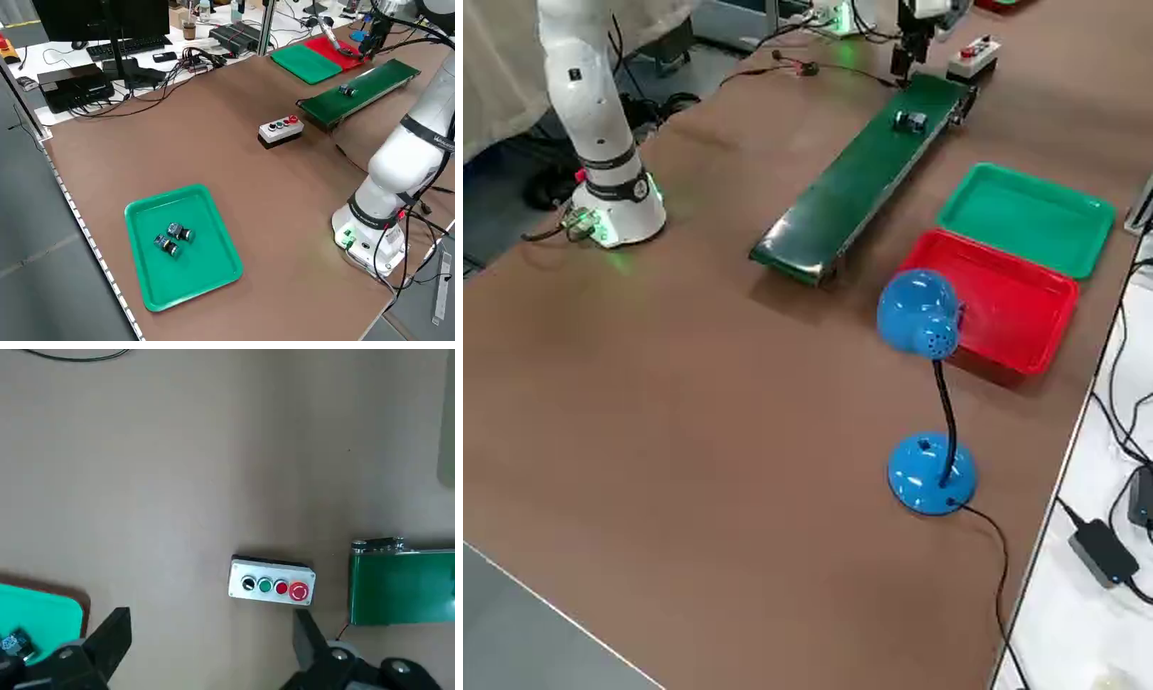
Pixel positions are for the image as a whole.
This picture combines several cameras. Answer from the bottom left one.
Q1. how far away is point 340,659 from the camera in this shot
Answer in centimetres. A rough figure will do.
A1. The camera is 9 cm from point 340,659.

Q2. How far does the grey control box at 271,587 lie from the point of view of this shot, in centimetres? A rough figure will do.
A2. 55 cm or so.

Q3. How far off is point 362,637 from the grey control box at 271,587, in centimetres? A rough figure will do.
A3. Somewhere around 29 cm.

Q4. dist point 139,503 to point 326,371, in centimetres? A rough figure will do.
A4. Just about 48 cm.

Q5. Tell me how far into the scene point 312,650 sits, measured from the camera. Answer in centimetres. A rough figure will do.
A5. The depth is 11 cm.

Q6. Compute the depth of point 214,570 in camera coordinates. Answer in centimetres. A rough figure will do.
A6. The depth is 62 cm.

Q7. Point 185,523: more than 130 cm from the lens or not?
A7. no

